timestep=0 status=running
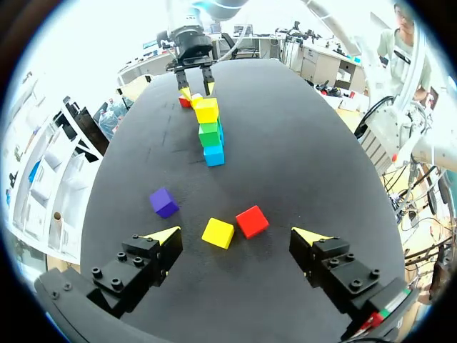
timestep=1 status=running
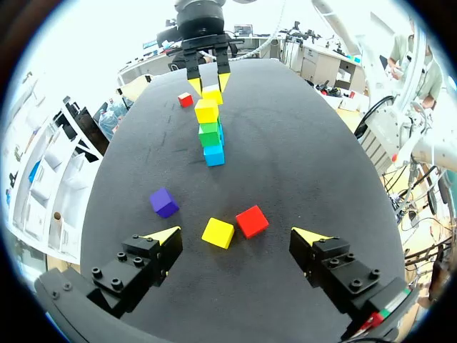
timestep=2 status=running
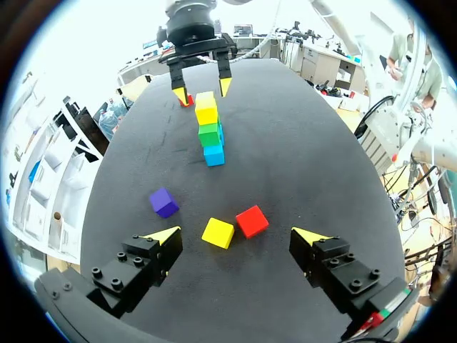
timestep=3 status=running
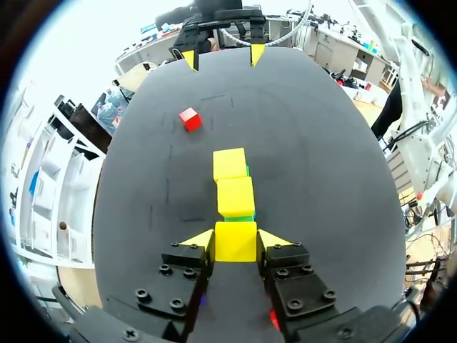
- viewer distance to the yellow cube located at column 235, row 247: 9.8 centimetres
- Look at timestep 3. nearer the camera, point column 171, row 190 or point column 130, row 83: point column 171, row 190
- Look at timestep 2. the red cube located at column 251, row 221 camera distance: 17.8 centimetres
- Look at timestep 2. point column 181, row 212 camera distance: 21.7 centimetres
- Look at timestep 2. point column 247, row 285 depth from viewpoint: 15.6 centimetres
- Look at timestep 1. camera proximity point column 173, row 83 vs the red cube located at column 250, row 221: the red cube located at column 250, row 221
